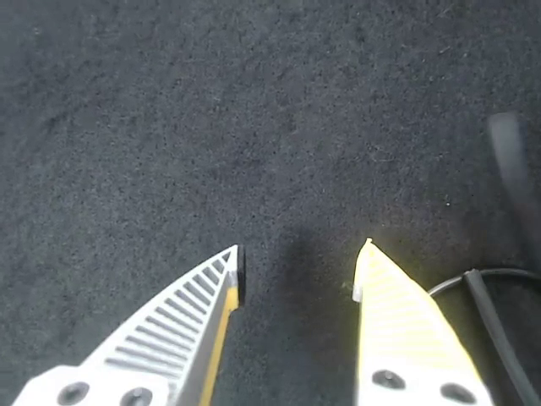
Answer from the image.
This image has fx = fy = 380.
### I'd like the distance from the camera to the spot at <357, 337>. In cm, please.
~14.6 cm

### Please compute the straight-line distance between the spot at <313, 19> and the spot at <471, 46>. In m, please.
~0.061 m

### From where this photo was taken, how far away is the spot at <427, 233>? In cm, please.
~14.5 cm

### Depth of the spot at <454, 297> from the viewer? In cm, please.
~14.3 cm

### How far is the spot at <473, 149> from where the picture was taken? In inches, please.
~5.7 in

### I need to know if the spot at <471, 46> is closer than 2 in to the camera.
no

